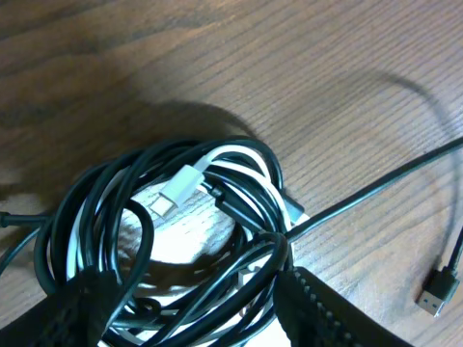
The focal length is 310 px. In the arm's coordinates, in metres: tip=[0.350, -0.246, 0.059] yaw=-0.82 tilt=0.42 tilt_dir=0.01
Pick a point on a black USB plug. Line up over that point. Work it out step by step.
Black USB plug: pixel (441, 285)
Where the gripper would land: (156, 220)
Error right in the image: about 0.200 m
Error up in the image: about -0.062 m
Image right, in the arm's axes = (cos(yaw), sin(yaw)) = (cos(-0.82), sin(-0.82)) = (0.682, -0.731)
Image up, in the arm's axes = (-sin(yaw), cos(yaw)) = (0.731, 0.682)
Move = error right * image right + error up * image up = 0.200 * (0.682, -0.731) + (-0.062) * (0.731, 0.682) = (0.091, -0.188) m
New position = tip + move = (0.350, -0.246) + (0.091, -0.188) = (0.441, -0.434) m
Length of the move = sqrt(0.091^2 + (-0.188)^2) = 0.209 m
Lined up before the move (within 0.02 m)? 0.209 >= 0.02, so no
